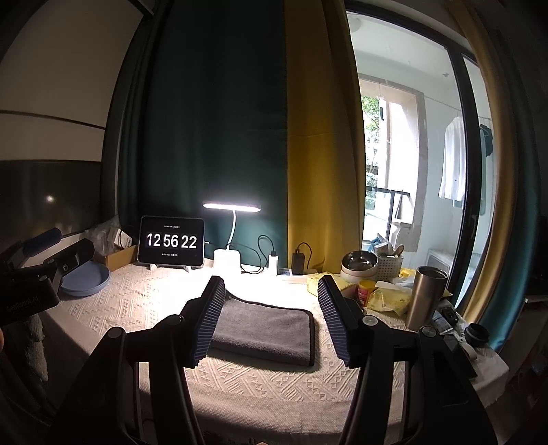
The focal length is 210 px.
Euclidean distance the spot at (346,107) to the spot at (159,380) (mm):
753
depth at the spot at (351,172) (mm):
641
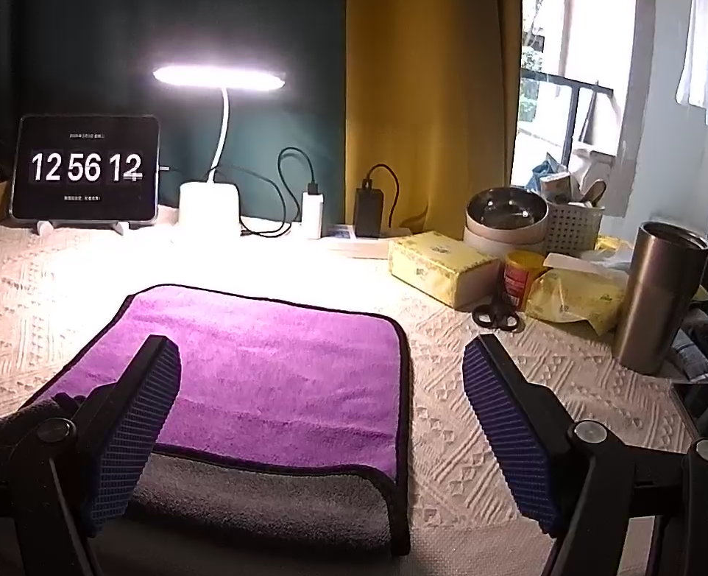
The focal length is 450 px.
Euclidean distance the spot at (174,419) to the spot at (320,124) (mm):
494
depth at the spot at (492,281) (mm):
577
